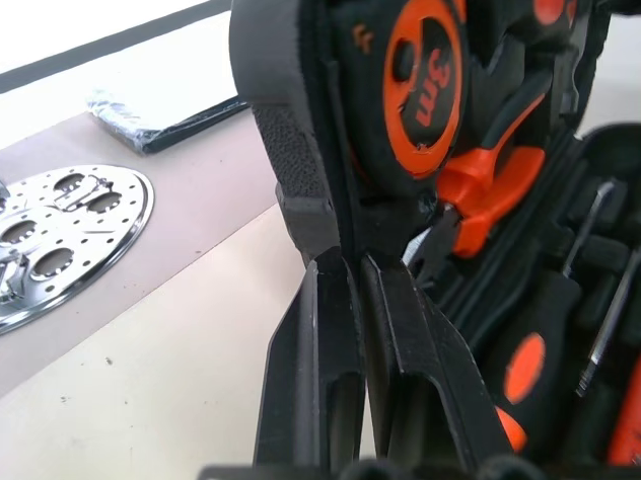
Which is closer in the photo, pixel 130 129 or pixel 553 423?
pixel 553 423

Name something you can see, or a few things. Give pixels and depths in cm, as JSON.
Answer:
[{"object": "tape measure", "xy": [421, 78], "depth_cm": 9.4}]

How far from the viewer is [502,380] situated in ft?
0.472

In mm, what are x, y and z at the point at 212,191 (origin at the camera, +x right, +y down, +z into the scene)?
(-85, -38, 314)

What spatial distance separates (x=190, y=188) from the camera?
32.2 centimetres

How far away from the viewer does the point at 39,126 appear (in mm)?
467

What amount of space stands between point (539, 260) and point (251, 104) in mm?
141

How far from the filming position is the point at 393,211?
0.105 m

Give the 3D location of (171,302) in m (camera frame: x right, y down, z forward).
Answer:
(-0.086, 0.036, 0.231)

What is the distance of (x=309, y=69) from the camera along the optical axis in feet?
0.231

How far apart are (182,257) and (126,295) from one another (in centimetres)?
4.0

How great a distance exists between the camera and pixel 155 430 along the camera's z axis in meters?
0.174

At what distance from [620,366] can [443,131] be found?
0.360 feet

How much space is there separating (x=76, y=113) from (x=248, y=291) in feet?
1.312

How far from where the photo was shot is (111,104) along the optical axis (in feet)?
1.355

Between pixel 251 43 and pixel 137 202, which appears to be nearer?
pixel 251 43

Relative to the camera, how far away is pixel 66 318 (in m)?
0.239
